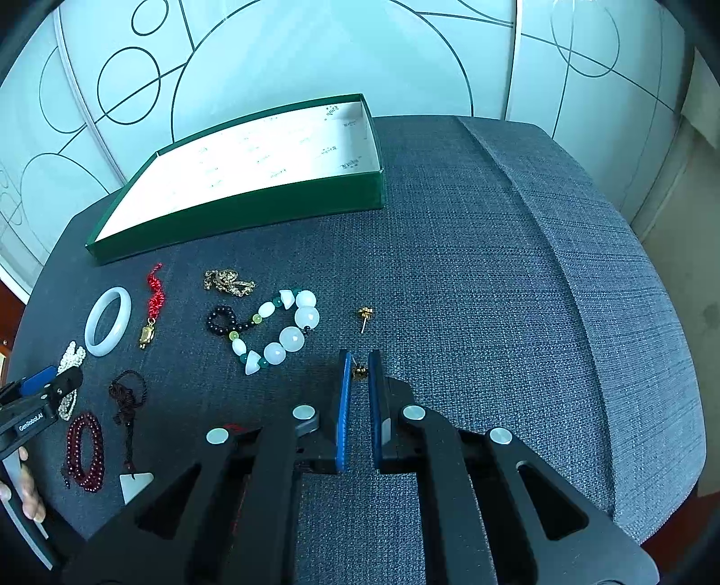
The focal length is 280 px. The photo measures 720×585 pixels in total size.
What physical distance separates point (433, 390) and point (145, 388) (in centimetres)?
18.6

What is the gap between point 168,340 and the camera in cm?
16.1

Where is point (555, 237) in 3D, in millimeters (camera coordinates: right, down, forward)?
(159, -45, 181)

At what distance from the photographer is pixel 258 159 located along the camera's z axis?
0.282 meters

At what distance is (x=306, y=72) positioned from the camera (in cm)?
29.0

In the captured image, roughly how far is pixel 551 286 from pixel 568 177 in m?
0.180

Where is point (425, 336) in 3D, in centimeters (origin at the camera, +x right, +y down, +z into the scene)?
(3.6, 2.4, 15.0)

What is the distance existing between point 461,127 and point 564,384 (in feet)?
1.037

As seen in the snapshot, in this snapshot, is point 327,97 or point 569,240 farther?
point 327,97

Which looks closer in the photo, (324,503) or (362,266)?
(324,503)

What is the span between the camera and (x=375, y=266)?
17.9 centimetres

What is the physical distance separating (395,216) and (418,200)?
28 mm

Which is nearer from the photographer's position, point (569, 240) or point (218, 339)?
point (218, 339)

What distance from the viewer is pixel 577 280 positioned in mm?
159

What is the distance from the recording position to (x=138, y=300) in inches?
7.27

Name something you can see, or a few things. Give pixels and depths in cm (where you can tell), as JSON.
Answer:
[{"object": "gold charm", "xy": [147, 334], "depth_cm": 16.0}, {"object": "brown cord pendant", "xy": [131, 405]}, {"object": "small gold earring", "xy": [359, 372], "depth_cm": 14.1}, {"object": "gold chain", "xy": [228, 281]}, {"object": "open green box", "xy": [252, 180], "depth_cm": 25.5}]

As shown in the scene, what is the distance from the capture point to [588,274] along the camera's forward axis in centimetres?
16.1

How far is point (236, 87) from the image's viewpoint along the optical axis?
0.958 feet
